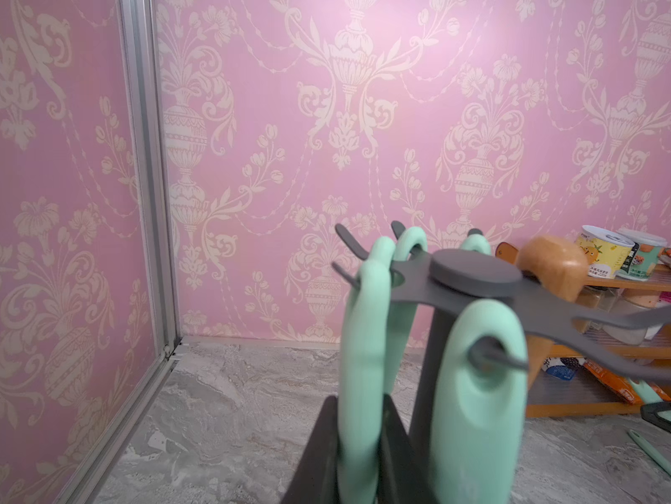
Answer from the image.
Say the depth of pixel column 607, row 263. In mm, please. around 429 mm
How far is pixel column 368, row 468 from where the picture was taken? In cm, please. around 7.0 cm
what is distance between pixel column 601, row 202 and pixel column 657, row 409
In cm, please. around 41.6 cm
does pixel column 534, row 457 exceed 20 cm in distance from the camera yep
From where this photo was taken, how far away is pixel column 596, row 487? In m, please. around 0.428 m
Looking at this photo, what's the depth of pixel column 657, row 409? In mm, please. around 338 mm
